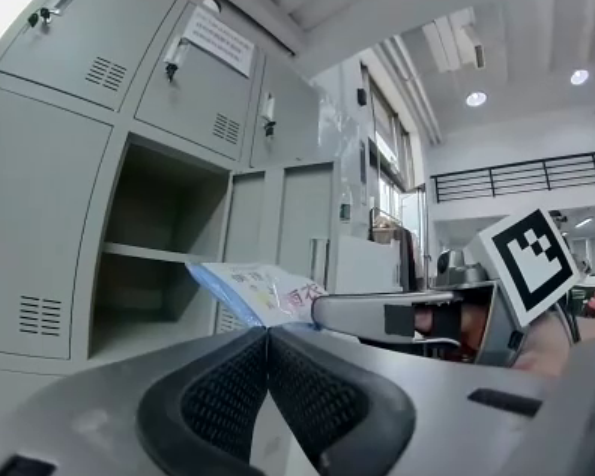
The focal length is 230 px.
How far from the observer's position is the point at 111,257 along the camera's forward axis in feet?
1.912

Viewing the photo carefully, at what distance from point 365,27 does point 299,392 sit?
1860mm

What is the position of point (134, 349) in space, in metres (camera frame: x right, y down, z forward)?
(-0.341, 0.252, 0.393)

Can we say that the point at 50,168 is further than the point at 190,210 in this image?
No

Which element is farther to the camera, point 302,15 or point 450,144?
point 450,144

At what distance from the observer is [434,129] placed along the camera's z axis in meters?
5.285

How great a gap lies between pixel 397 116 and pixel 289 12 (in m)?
4.554

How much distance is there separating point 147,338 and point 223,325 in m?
0.211

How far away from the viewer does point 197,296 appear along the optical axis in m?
0.561

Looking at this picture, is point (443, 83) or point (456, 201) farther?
point (456, 201)

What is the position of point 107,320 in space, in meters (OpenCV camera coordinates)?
(-0.513, 0.245, 0.483)

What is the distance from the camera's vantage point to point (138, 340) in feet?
1.444

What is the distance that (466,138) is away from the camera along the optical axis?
502.1 cm

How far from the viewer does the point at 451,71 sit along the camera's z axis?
3.575 meters

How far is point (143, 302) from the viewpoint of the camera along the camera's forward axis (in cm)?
66.2

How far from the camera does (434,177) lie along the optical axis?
222.59 inches

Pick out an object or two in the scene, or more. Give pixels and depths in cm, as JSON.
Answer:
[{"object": "packet", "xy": [259, 290], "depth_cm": 15.8}]

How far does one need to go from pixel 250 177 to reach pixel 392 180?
421.3cm
